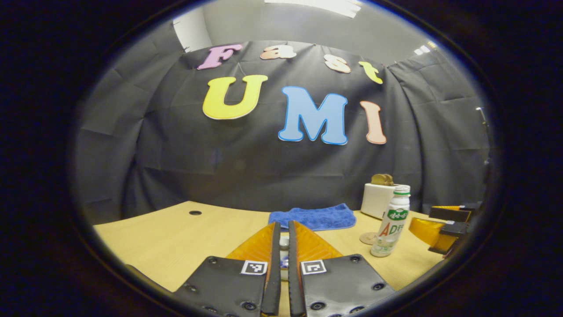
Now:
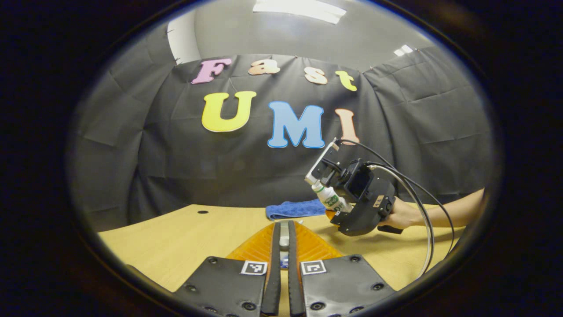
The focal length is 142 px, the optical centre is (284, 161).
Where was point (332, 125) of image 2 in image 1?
[357, 118]
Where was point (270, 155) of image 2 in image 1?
[281, 150]
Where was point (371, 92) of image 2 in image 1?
[397, 87]
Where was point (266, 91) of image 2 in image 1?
[279, 76]
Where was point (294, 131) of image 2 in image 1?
[312, 122]
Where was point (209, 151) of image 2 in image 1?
[208, 142]
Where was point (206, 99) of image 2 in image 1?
[210, 84]
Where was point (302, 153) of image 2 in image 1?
[320, 150]
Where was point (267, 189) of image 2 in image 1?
[274, 191]
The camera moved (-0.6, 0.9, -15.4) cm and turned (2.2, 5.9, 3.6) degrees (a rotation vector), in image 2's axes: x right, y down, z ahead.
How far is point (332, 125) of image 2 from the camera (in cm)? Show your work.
Match in image 1: (357, 118)
Lens distortion: too large to triangulate
Depth by eye ≈ 91.2 cm
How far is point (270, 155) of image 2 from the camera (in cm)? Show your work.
Match in image 1: (281, 150)
Lens distortion: small
Corrected for the turn = (281, 150) rotated by (-2.2, -5.9, -3.6) degrees = (266, 156)
Shift in x = 266 − 270 = -4 px, too small to triangulate
Depth by eye ≈ 81.8 cm
